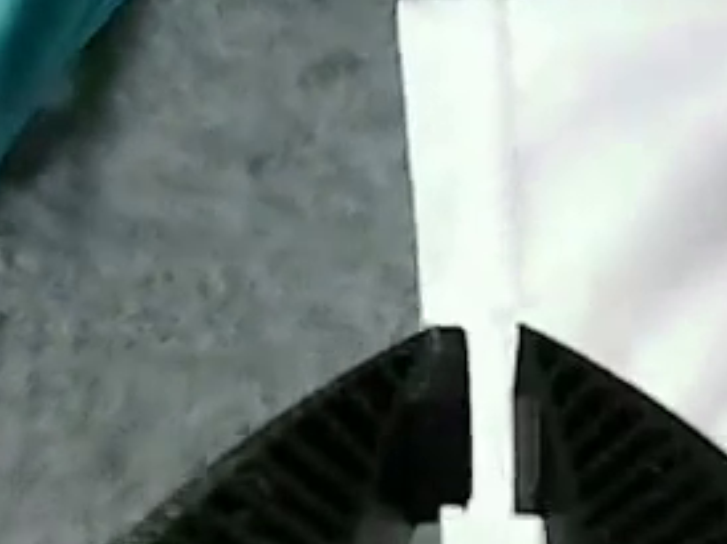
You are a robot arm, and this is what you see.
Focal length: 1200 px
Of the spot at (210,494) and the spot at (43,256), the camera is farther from the spot at (43,256).
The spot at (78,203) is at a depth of 8.8 inches.
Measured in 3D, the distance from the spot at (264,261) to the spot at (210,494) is 4.6 inches.
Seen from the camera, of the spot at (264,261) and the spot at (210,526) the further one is the spot at (264,261).
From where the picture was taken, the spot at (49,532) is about 9.0 inches away.
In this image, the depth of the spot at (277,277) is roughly 8.7 inches.
